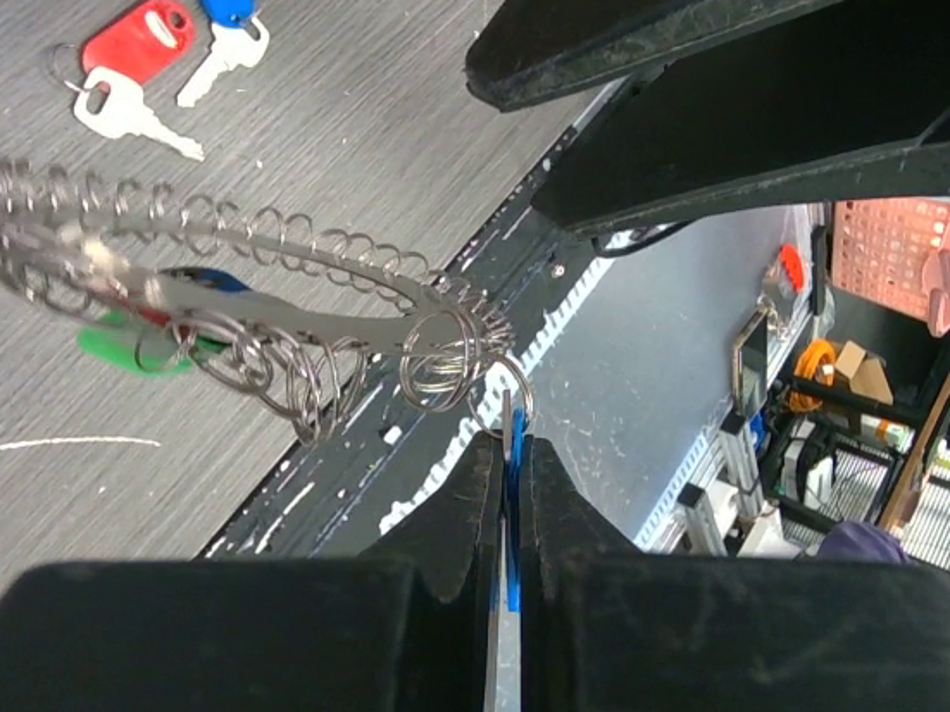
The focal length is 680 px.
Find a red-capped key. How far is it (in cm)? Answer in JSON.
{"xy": [149, 37], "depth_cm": 27.0}
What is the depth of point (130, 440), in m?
0.316
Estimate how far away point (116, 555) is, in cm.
32.8
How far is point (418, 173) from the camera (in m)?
0.396
